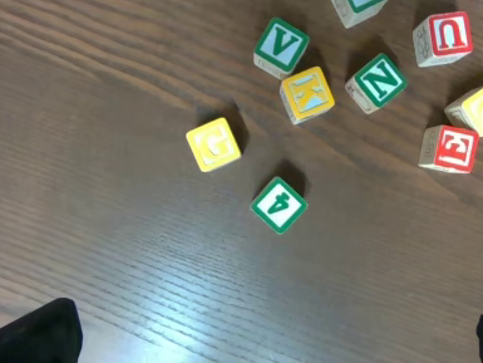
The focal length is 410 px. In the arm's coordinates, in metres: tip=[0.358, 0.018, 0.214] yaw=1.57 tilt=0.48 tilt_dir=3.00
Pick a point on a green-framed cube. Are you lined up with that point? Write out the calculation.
Green-framed cube: pixel (277, 205)
Going straight down, the gripper lands at: (255, 226)
Error right in the image ≈ 0.015 m
Error up in the image ≈ 0.018 m
Image right, in the arm's axes = (cos(yaw), sin(yaw)) = (cos(1.57), sin(1.57)) = (0.001, 1.000)
Image up, in the arm's axes = (-sin(yaw), cos(yaw)) = (-1.000, 0.001)
Move = error right × image right + error up × image up = 0.015 × (0.001, 1.000) + 0.018 × (-1.000, 0.001) = (-0.018, 0.015) m
Target = tip + move = (0.358, 0.018) + (-0.018, 0.015) = (0.340, 0.033) m
Length of the move = √((-0.018)² + 0.015²) = 0.023 m
Lined up (within 0.02 m)? 0.023 ≥ 0.02, so no
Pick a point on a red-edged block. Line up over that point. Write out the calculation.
Red-edged block: pixel (451, 142)
Going straight down, the gripper lands at: (255, 226)
Error right in the image ≈ 0.140 m
Error up in the image ≈ 0.064 m
Image right, in the arm's axes = (cos(yaw), sin(yaw)) = (cos(1.57), sin(1.57)) = (0.001, 1.000)
Image up, in the arm's axes = (-sin(yaw), cos(yaw)) = (-1.000, 0.001)
Move = error right × image right + error up × image up = 0.140 × (0.001, 1.000) + 0.064 × (-1.000, 0.001) = (-0.064, 0.140) m
Target = tip + move = (0.358, 0.018) + (-0.064, 0.140) = (0.294, 0.158) m
Length of the move = √((-0.064)² + 0.140²) = 0.154 m
Lined up before the move (within 0.02 m)? 0.154 ≥ 0.02, so no
